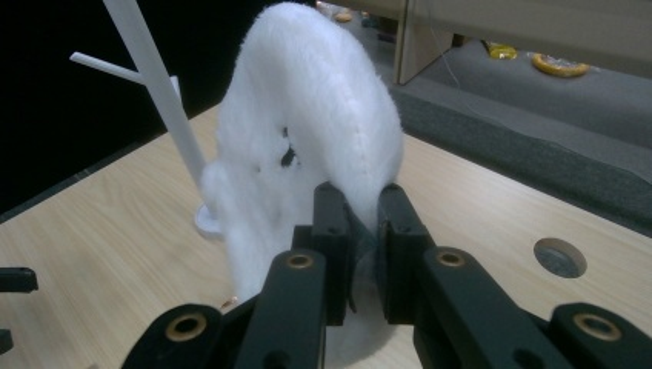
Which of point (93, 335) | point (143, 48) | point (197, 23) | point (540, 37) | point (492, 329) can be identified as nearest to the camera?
point (492, 329)

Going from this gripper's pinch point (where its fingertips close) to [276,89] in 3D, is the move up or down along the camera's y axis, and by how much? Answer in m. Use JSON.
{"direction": "up", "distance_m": 0.044}

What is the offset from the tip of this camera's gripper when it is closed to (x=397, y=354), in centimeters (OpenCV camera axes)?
(5.5, 14.5, 18.4)

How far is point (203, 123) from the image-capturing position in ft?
1.83

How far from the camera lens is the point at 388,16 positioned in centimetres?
164.5

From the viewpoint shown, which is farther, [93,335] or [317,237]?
[93,335]

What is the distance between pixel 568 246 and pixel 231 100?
1.272ft

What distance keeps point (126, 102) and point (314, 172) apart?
583 mm

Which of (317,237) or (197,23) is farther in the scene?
(197,23)

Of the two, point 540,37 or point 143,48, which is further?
point 540,37

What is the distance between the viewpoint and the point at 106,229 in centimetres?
41.1

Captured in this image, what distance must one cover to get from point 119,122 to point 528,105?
179.0 centimetres

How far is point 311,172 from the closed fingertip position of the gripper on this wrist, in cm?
1.7

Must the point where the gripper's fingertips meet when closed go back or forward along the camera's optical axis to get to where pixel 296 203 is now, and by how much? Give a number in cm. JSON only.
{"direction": "forward", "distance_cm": 1.8}

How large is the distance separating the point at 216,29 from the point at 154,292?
494mm

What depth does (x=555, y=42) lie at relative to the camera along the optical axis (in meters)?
1.29

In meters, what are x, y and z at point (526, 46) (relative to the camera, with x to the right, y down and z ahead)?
(0.830, -0.567, 1.368)

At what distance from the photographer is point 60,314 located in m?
0.34

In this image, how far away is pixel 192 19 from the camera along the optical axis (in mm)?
588

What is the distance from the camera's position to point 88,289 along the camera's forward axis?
0.35 m

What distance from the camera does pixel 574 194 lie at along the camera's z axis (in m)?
1.27

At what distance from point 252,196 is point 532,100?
6.346ft

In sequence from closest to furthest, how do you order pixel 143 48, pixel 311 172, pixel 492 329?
pixel 492 329, pixel 311 172, pixel 143 48

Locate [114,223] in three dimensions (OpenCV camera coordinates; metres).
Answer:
(-0.266, 0.050, 0.419)

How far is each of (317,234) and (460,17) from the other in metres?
1.67

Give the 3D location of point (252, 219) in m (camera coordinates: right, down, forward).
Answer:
(-0.037, 0.018, 0.169)

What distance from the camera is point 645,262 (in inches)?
13.61
